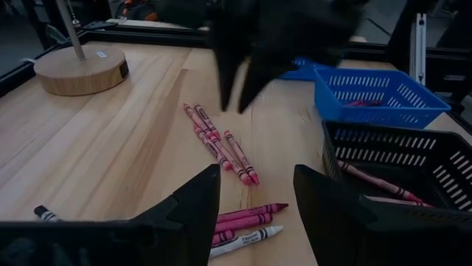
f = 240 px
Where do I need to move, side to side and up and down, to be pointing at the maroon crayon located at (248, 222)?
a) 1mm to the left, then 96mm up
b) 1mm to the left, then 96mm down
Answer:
b)
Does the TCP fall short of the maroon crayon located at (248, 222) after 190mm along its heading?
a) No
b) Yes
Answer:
a)
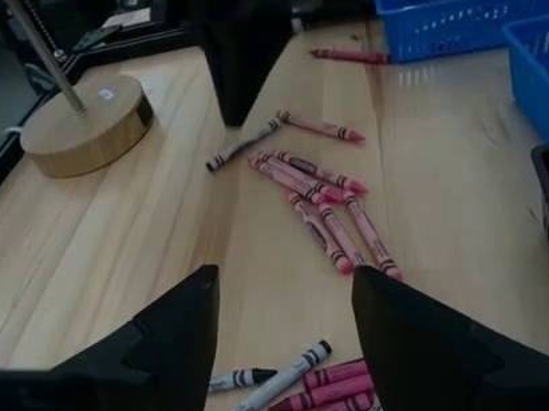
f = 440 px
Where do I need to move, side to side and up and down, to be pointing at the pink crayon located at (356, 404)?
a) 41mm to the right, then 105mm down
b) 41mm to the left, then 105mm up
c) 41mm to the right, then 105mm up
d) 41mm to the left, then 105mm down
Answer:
a)
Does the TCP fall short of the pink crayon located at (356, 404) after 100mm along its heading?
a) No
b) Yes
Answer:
a)
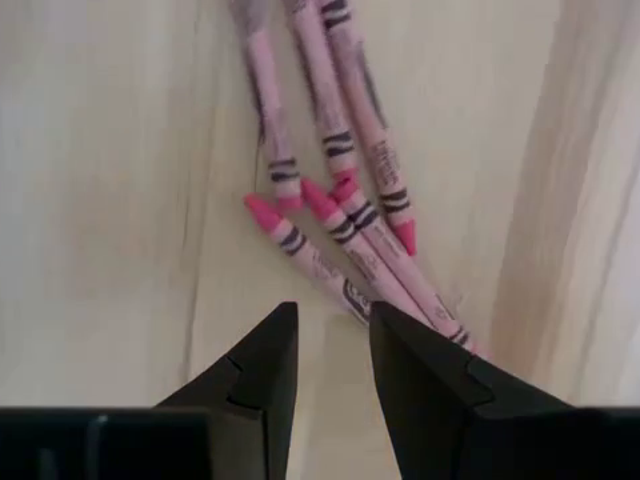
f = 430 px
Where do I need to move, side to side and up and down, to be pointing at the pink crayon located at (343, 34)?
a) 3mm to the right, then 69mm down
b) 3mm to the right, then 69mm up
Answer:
b)
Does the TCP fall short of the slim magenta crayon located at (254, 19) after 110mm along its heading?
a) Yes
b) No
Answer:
b)
